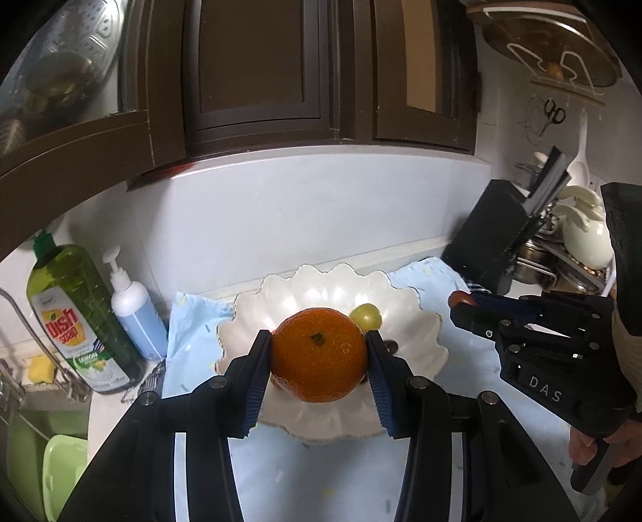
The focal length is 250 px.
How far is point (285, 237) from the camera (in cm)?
37.5
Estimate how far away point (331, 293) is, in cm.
39.7
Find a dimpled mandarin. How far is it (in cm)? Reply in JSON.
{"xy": [319, 355], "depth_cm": 9.5}
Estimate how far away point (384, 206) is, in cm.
42.0
